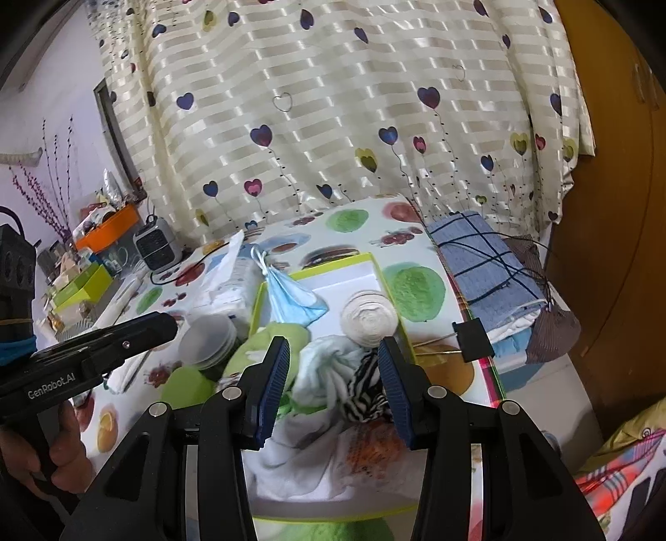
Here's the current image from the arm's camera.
Which one is closer to the lens, the spot at pixel 327,94 or the spot at pixel 262,470, in this image? Answer: spot at pixel 262,470
Which one is closer to the lens, the spot at pixel 255,115 or the spot at pixel 222,415, in this image? Answer: spot at pixel 222,415
Which one is closer to the lens, the spot at pixel 465,120 or the spot at pixel 341,283, in this image? Answer: spot at pixel 341,283
